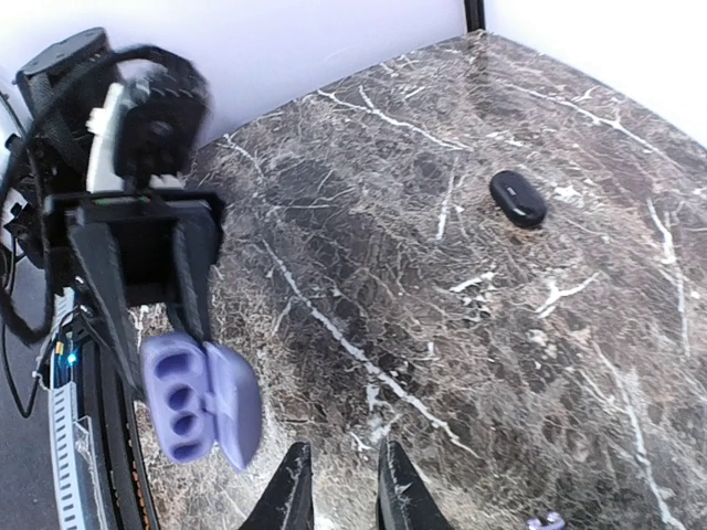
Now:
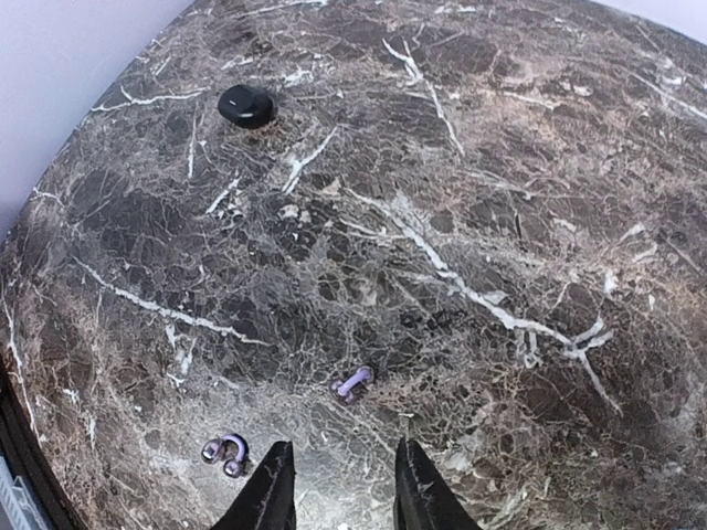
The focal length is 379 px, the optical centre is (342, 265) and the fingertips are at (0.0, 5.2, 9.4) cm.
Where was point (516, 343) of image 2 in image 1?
out of view
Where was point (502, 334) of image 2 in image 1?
[658, 524]
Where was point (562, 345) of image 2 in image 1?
out of view
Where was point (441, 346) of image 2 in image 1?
[615, 517]
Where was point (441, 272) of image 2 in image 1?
[639, 456]
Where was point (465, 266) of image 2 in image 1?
[657, 459]
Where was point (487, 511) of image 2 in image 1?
out of view
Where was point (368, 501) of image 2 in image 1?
out of view
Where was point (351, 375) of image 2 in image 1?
[543, 516]
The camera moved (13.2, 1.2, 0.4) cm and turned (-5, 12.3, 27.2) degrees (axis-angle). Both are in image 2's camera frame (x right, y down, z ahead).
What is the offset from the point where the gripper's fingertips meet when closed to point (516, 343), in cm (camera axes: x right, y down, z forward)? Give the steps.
In image 1: out of view, so can't triangulate
Estimated depth ~ 19.5 cm
Right of the camera ~ 9.8 cm
Down from the camera ~ 4.4 cm
From the fingertips = (right, down, depth) - fingertips = (9.8, 4.4, 19.5) - (0.0, 5.2, 9.4) = (9.8, -0.8, 10.1) cm
Between the fingers? no
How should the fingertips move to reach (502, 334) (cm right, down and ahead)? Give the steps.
In image 1: (658, 524)
Lens distortion: too large to triangulate
Estimated depth ~ 20.0 cm
Right of the camera ~ 9.0 cm
Down from the camera ~ 3.9 cm
From the fingertips = (right, down, depth) - fingertips = (9.0, 3.9, 20.0) - (0.0, 5.2, 9.4) = (9.0, -1.3, 10.6) cm
Between the fingers? no
